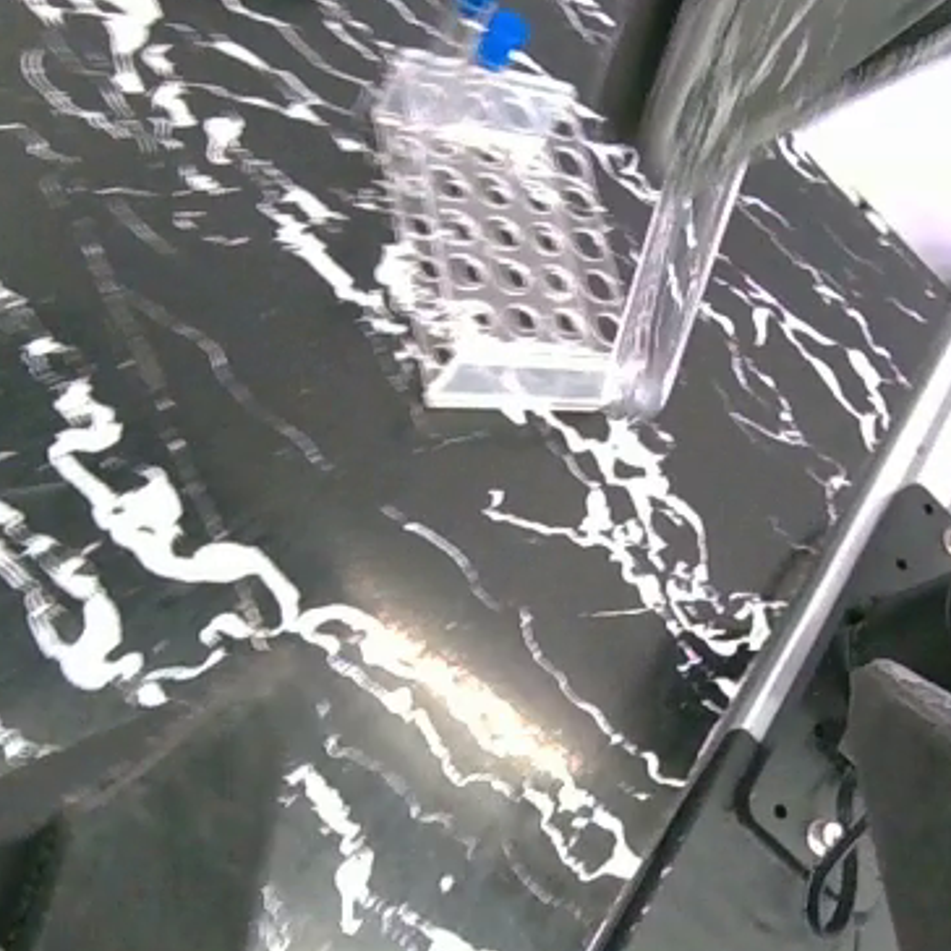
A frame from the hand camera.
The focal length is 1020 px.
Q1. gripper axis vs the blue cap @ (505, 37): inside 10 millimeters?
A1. No.

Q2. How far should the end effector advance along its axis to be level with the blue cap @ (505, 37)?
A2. Around 264 millimeters.

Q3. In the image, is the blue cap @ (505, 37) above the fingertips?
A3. Yes.

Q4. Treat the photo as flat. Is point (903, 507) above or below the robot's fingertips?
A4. Above.

